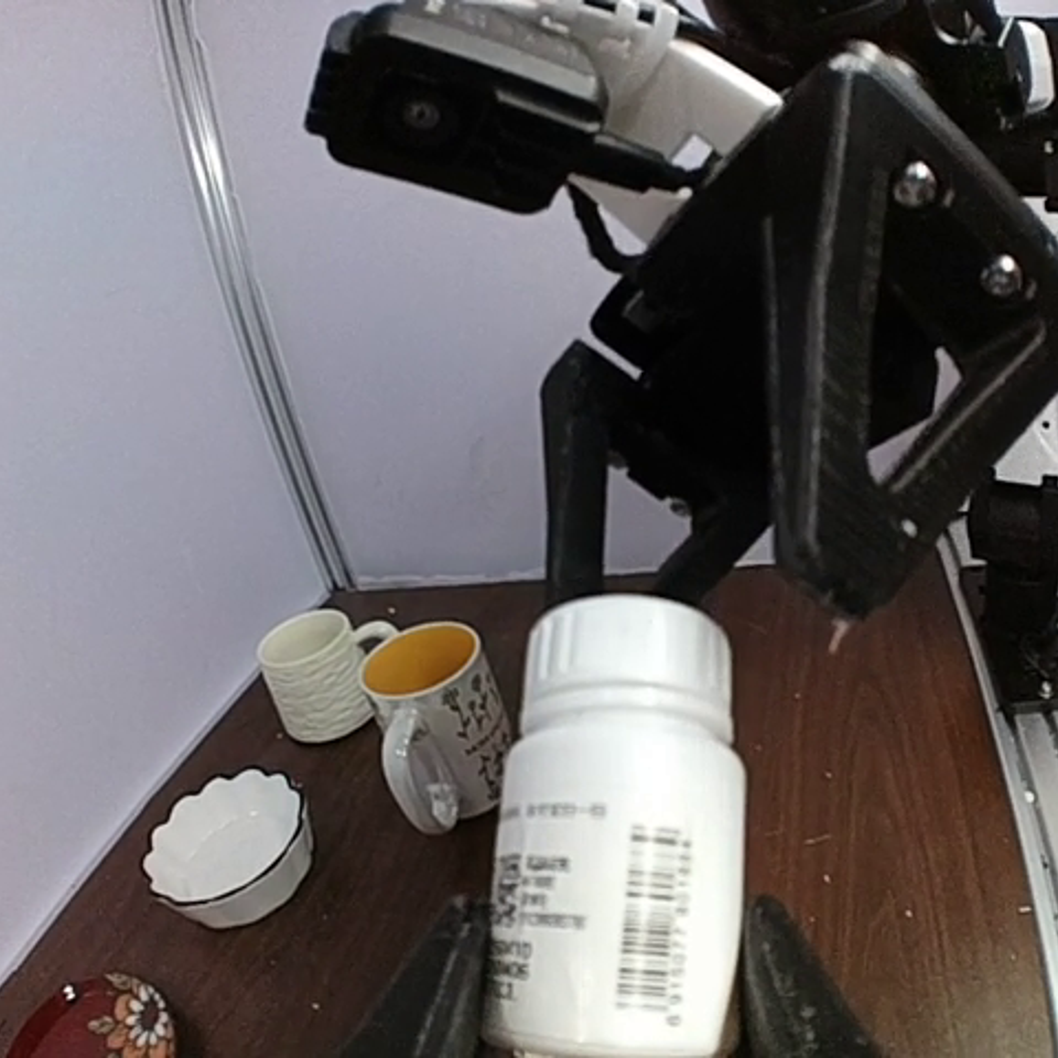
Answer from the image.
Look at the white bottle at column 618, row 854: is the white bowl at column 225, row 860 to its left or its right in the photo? left
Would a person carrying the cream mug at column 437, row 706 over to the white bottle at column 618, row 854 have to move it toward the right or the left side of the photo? right
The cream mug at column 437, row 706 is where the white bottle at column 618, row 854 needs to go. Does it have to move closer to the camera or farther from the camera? farther
